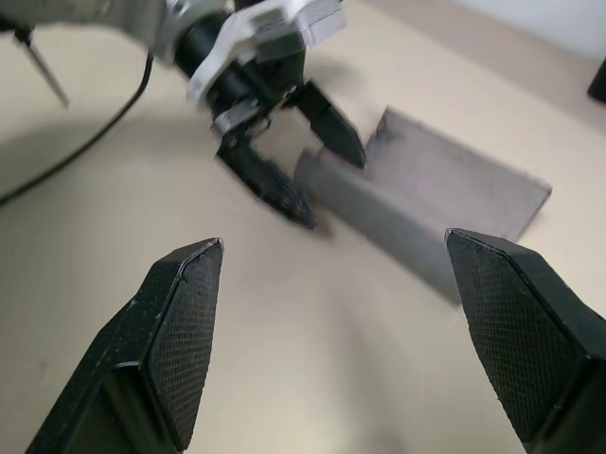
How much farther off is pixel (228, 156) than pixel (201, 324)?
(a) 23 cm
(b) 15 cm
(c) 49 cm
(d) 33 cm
b
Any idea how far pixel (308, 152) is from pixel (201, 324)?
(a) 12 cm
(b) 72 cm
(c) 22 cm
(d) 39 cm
c
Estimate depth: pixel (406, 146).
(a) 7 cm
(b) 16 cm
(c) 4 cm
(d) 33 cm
d
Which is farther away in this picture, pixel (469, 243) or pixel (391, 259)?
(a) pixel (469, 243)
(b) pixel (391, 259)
b
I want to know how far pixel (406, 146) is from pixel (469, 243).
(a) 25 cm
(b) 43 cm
a
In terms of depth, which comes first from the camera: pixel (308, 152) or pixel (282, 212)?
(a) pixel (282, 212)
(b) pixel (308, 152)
a
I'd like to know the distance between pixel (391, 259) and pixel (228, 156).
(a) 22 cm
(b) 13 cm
b
